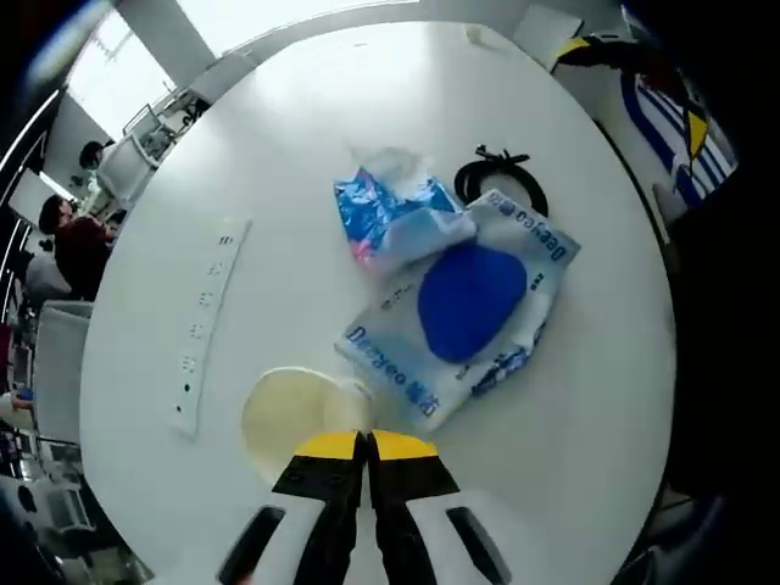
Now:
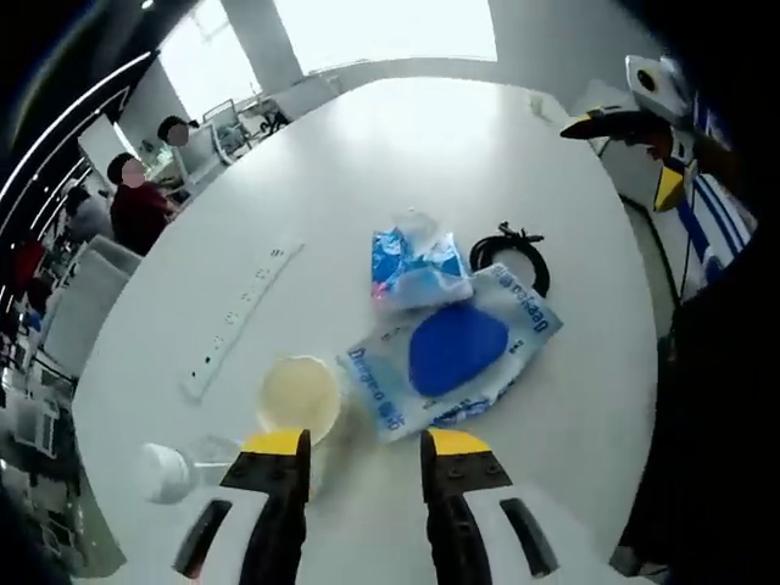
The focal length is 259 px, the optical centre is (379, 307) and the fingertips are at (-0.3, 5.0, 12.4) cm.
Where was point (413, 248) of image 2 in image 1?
[393, 189]
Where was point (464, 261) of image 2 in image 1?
[452, 194]
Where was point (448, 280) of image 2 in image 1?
[446, 219]
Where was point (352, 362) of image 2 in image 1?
[355, 346]
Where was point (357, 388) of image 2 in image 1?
[372, 376]
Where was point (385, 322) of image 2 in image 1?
[381, 286]
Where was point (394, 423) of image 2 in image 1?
[428, 406]
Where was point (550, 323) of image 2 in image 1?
[567, 248]
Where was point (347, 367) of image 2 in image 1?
[351, 354]
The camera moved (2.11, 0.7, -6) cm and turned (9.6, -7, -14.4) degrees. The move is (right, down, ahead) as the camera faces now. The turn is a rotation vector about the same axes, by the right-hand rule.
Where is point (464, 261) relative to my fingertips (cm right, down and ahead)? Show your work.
Match in image 1: (452, 194)
Lens distortion: too large to triangulate
Depth by eye ≈ 32.4 cm
Right of the camera ≈ 11.3 cm
Down from the camera ≈ -6.1 cm
Offset = (right, down, depth) − fingertips = (11.3, -6.1, 32.4) − (-0.3, 5.0, 12.4) = (11.6, -11.1, 20.0) cm
Is that point where the fingertips would close? no
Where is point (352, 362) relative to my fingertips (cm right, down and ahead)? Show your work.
Match in image 1: (355, 346)
Lens distortion: small
Corrected for the turn = (355, 346) rotated by (-9.6, 7, 14.4) degrees = (371, 388)
Shift in y = 388 − 362 = 26 px
Pixels from centre = 388 − 307 = 81 px
Depth = (focal length × move down − pixels from centre × move ahead) / shift = (259 × 0.7 − 81 × (-6)) / 26 = (181.3 − (-486)) / 26 = 667.3 / 26 = 25.7 cm
Right of the camera = (x − centre x) × depth / focal length = (352 − 379) × 25.7 / 259 = -2.7 cm
Down from the camera = (y − centre y) × depth / focal length = (362 − 307) × 25.7 / 259 = 5.5 cm
Offset = (right, down, depth) − fingertips = (-2.7, 5.5, 25.7) − (-0.3, 5.0, 12.4) = (-2.4, 0.5, 13.3) cm
Is that point where the fingertips would close? no
